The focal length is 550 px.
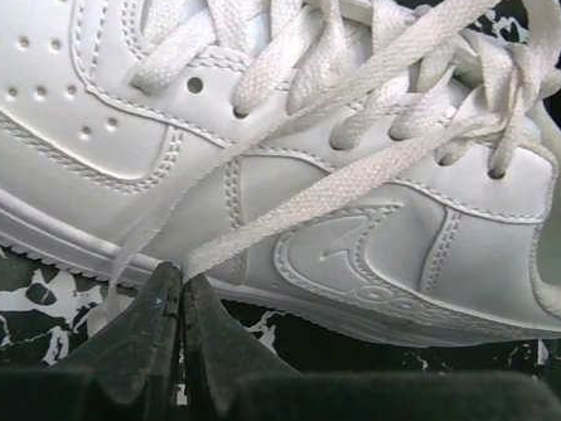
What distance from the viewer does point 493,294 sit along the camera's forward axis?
16.9 cm

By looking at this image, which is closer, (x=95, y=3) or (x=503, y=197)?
(x=95, y=3)

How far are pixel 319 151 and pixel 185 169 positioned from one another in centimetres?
3.4

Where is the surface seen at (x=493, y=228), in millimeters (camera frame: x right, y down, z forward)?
(54, 5, 151)

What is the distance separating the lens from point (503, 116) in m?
0.14

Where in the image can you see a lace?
(333, 193)

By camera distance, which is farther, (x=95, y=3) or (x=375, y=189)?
(x=375, y=189)

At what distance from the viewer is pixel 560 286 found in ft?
0.65

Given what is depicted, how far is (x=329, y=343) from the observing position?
238 millimetres

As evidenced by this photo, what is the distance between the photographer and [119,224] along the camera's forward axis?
145 millimetres

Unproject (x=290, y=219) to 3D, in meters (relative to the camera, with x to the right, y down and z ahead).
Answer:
(0.002, 0.002, 0.140)

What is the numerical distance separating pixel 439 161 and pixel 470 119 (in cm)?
1.2

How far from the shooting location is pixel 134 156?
13.5 cm

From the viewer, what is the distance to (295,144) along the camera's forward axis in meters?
0.14

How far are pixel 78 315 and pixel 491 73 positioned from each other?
0.456 feet

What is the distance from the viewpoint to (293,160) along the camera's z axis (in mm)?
140

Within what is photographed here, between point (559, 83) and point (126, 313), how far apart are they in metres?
0.12
